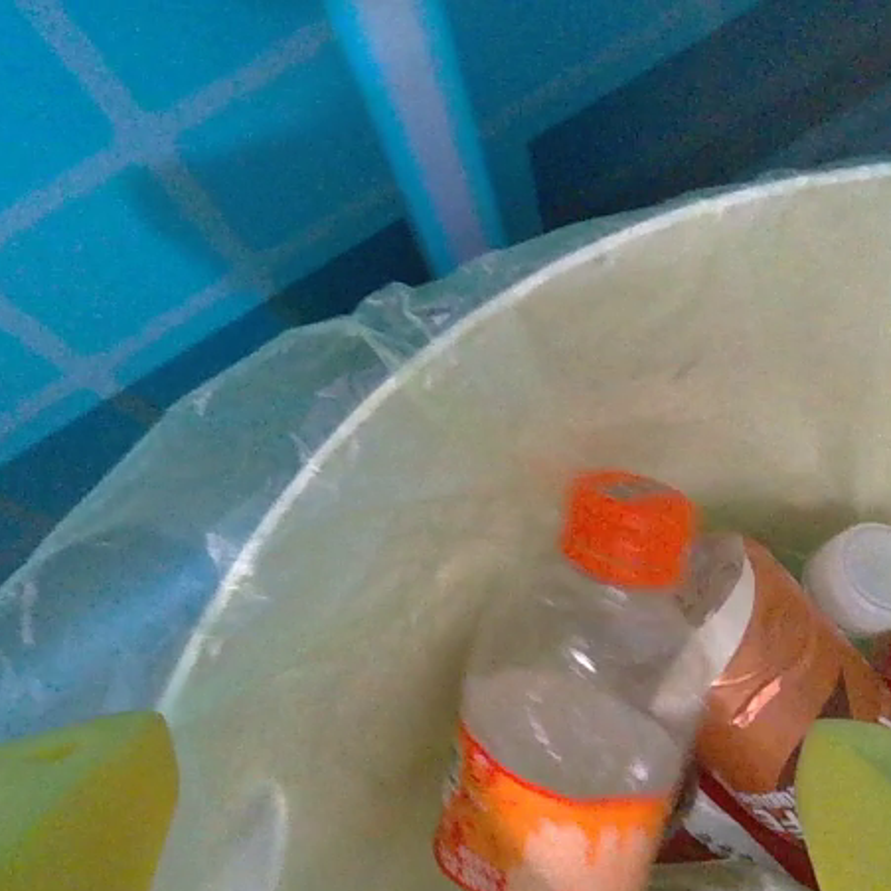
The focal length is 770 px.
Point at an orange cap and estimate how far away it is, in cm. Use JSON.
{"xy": [629, 528], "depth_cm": 18.6}
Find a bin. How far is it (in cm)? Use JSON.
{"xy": [826, 350], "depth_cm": 17.9}
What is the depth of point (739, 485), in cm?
22.8
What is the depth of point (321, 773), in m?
0.17
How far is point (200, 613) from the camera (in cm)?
13.2
